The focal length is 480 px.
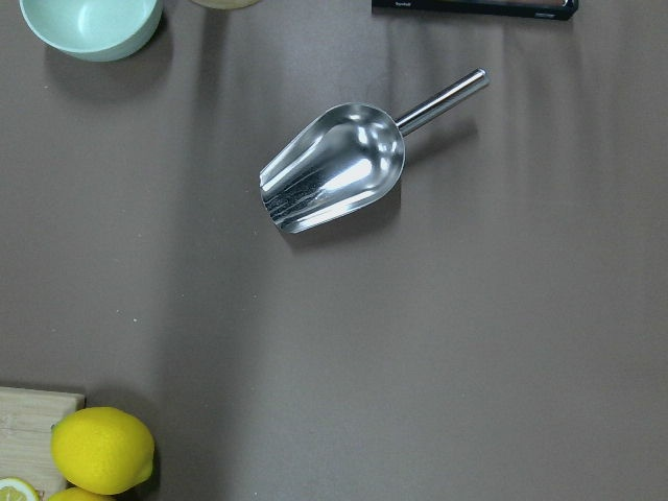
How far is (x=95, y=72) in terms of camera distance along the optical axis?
1.651 ft

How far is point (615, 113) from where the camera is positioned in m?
0.491

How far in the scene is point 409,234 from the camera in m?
0.477

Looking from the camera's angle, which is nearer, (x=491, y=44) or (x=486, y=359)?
(x=486, y=359)

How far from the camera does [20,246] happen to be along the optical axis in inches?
18.84

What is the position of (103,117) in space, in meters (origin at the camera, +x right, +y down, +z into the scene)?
(-0.238, -0.135, 0.496)

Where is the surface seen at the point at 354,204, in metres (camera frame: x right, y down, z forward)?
(0.018, -0.042, 0.447)

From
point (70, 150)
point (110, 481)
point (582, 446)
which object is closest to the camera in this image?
point (110, 481)

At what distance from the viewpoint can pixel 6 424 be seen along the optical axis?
44.0cm

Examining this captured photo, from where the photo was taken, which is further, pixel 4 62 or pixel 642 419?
pixel 4 62

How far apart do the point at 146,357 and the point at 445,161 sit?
0.350 m

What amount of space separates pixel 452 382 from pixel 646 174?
28.5cm

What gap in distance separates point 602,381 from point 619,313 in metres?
0.067

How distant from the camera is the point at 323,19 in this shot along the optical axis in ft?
1.669

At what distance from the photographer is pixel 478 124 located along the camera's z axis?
491mm

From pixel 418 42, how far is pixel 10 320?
1.624ft

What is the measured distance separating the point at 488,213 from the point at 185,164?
308 mm

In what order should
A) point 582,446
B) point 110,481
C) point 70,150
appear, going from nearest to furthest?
point 110,481
point 582,446
point 70,150

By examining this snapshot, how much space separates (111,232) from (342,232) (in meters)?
0.230

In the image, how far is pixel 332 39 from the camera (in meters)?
0.505

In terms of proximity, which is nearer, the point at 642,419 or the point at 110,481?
the point at 110,481

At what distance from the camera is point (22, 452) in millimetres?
437

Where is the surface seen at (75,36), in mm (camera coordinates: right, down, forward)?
(-268, -220, 496)
